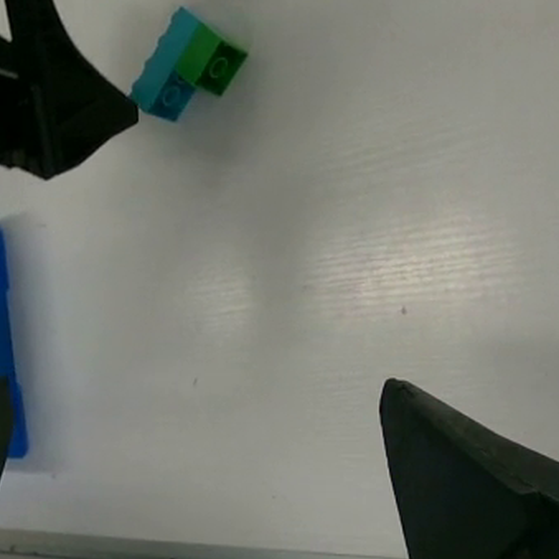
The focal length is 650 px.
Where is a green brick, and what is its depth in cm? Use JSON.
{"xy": [210, 61], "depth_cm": 38.5}
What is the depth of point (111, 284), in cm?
46.2
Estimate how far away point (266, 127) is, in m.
0.388
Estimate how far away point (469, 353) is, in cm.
33.1
